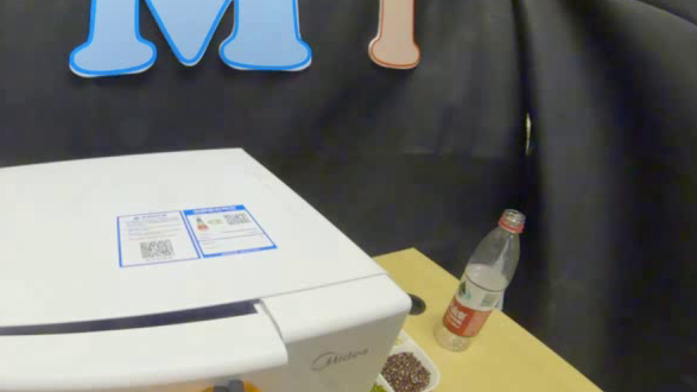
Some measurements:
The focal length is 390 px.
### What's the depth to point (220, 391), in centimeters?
Around 12.1 centimeters.

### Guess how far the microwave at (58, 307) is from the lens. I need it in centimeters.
Around 12.6 centimeters.

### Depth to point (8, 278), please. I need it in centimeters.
Around 13.0 centimeters.

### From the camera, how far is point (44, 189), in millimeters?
Around 234 millimeters.

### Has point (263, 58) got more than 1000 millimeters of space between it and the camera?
No.

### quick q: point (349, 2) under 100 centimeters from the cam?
Yes.

